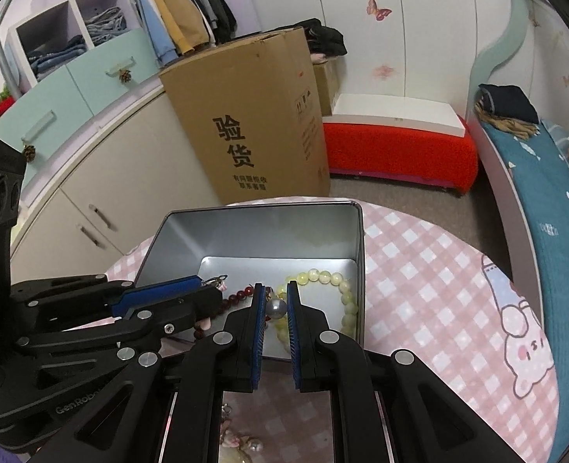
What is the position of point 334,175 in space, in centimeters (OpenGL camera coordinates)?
(28.4, 31.6, -131.9)

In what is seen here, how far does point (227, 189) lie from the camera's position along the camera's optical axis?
3.414ft

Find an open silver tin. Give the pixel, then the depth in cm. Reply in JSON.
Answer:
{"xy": [271, 228], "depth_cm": 17.3}

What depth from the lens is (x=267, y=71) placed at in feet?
1.80

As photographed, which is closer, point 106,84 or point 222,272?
point 222,272

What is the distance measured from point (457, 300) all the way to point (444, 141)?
1.01m

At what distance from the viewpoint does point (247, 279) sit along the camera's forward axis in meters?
0.20

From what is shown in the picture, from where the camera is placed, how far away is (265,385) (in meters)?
0.14

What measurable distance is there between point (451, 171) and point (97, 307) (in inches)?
50.39

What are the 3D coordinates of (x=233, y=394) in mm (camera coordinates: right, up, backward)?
(-36, -118, -143)

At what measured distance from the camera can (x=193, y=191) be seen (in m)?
0.97

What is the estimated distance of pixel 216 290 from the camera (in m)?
0.13

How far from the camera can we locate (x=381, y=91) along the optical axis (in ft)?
3.57

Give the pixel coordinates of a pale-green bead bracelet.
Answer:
[341,287]

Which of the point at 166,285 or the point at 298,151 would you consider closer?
the point at 166,285

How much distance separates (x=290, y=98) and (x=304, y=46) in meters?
0.27

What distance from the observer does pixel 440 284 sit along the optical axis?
16.0cm

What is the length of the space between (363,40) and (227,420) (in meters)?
1.41

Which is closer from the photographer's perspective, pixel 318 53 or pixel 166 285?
pixel 166 285

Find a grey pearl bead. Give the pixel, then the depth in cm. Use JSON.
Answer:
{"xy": [276, 308], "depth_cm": 12.0}
